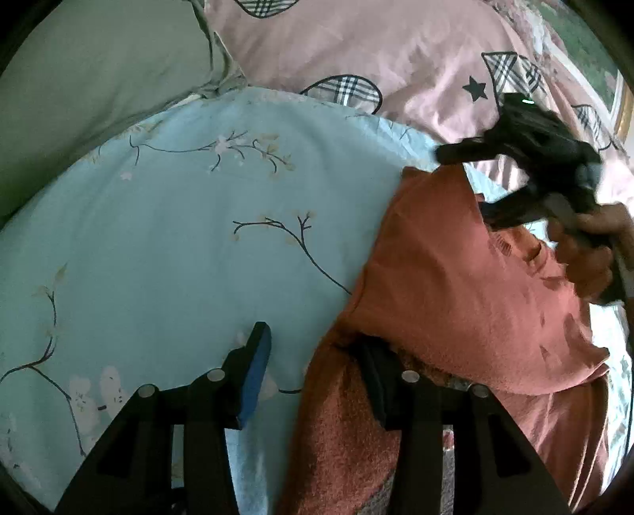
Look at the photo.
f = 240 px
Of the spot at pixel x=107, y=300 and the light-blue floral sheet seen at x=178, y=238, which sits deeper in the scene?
The light-blue floral sheet seen at x=178, y=238.
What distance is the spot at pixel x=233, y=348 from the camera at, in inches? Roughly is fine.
4 inches.
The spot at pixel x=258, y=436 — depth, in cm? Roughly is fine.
8 centimeters.
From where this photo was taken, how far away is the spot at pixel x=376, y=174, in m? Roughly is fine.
0.24 meters.
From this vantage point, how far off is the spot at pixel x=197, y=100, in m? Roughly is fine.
0.28 meters.
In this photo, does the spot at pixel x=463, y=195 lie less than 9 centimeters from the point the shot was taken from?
No.
